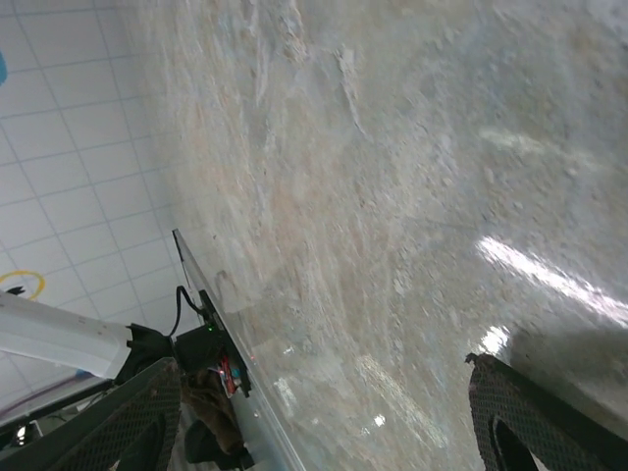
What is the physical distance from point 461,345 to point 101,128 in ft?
2.412

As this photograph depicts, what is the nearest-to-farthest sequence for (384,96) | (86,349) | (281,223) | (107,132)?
(384,96) < (281,223) < (86,349) < (107,132)

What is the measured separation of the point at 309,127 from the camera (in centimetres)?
14.6

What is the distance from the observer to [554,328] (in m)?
0.079

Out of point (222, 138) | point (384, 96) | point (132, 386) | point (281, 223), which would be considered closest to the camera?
point (132, 386)

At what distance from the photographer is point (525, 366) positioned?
3.52 inches

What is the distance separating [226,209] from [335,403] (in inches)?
6.82

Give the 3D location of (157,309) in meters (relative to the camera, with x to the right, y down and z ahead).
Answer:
(-0.367, 0.166, 0.876)

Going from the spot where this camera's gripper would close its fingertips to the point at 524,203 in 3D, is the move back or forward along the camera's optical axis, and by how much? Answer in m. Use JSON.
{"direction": "back", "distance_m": 0.018}

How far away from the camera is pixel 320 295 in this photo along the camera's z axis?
19.1 centimetres

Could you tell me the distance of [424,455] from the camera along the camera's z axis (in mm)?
147

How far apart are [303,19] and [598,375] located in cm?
12.6

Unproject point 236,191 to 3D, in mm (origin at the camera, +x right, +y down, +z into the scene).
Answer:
(-56, -31, 267)

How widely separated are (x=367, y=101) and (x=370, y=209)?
34mm

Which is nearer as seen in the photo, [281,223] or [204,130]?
[281,223]

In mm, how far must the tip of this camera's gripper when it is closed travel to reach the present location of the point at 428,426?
66

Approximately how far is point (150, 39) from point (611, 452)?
17.55 inches

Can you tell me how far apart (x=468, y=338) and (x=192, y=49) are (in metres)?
0.248

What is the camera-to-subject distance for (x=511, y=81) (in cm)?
7.1

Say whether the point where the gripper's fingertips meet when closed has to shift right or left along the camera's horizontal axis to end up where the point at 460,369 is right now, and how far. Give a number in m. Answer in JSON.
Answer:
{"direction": "right", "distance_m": 0.039}

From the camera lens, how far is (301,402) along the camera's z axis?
0.296 metres

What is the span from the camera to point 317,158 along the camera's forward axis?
14.8 centimetres

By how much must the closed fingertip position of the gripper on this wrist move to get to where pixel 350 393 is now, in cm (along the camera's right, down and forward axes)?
(1.5, 4.5, 10.1)

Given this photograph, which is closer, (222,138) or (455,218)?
(455,218)

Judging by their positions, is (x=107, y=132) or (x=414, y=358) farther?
(x=107, y=132)

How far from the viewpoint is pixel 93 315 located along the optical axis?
2.644 feet

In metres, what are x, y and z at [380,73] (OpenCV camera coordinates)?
(0.016, -0.043, 0.102)
